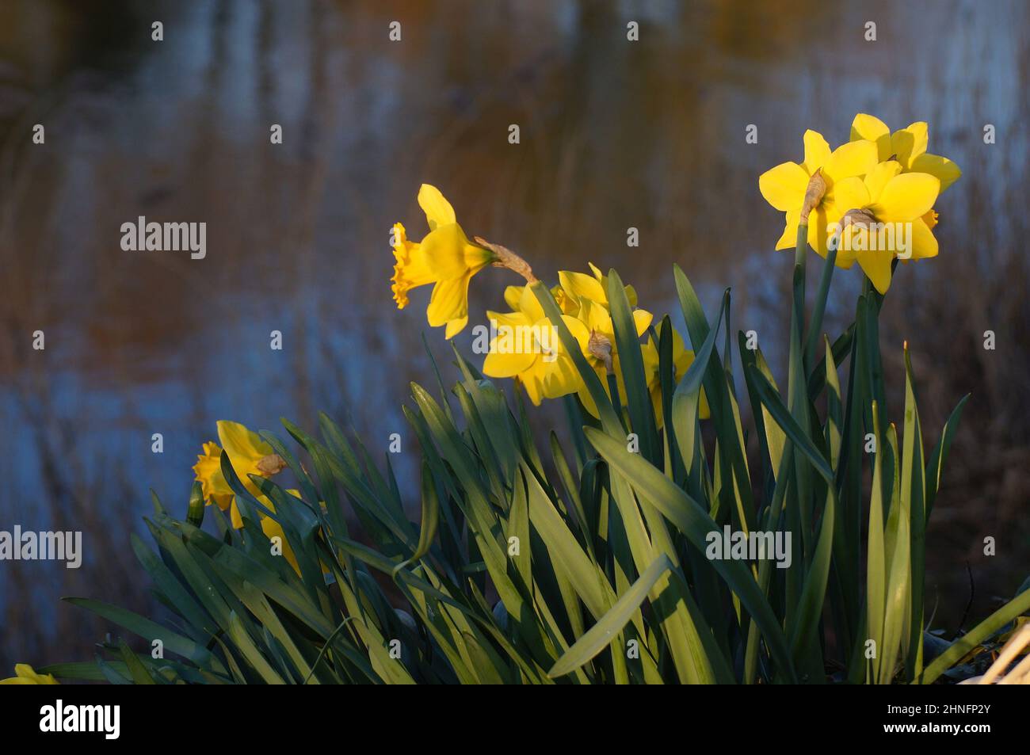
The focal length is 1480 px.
Input: Tell me if the green leaf at (611, 621) is nearer to the camera than 44 cm.
Output: No
Input: The green stem at (820, 307): less than 30 cm from camera?
Output: No
Input: what is distance between the green leaf at (611, 621) and the daffodil petal at (906, 198)
Give it in cm. Leave out the unit.
Output: 29.5
Input: Tell me how far into the scene the yellow daffodil at (438, 264) sits, measured from the camera. Give it in cm. Leave out the unit.
Output: 85.1
